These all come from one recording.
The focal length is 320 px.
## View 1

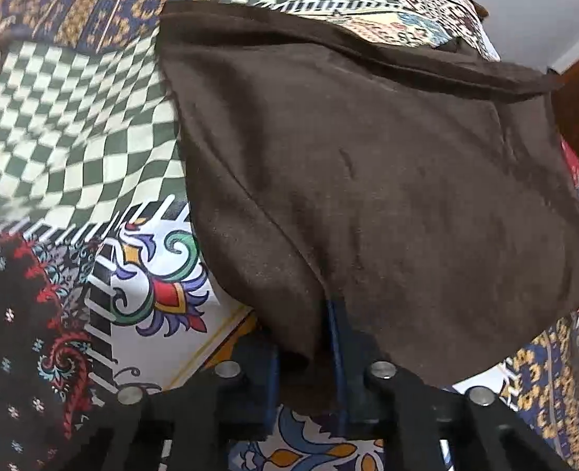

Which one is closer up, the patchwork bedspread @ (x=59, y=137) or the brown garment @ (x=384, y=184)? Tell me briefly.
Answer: Should be the brown garment.
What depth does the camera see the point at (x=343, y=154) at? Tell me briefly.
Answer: Approximately 14.6 centimetres.
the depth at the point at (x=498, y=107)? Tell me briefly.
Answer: Approximately 19.9 centimetres.
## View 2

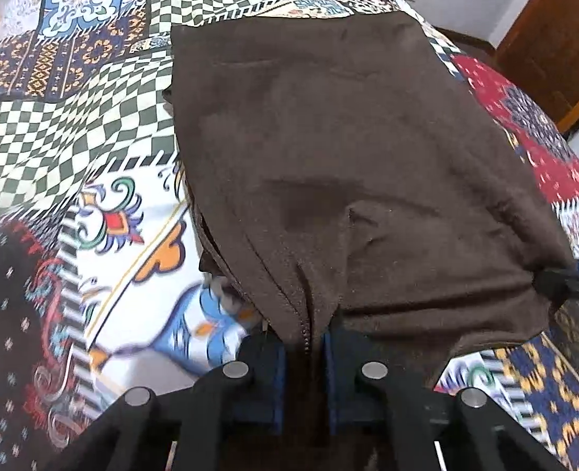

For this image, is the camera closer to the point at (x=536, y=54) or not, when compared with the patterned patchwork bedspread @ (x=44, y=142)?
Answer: No.
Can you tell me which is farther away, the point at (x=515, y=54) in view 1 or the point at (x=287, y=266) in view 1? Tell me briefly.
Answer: Looks like the point at (x=515, y=54) in view 1.
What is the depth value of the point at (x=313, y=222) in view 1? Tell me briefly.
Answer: It's about 13.2 centimetres away.
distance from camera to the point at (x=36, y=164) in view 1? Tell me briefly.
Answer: 16.1 centimetres from the camera.
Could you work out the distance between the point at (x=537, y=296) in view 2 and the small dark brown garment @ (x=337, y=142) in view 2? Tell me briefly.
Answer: That's roughly 16.1 centimetres.
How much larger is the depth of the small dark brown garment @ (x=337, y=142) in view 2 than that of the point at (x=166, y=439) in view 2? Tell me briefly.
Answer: The small dark brown garment @ (x=337, y=142) in view 2 sits 11.7 centimetres further back.
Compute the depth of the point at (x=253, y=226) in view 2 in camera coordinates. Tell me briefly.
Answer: 13.8 centimetres or so.
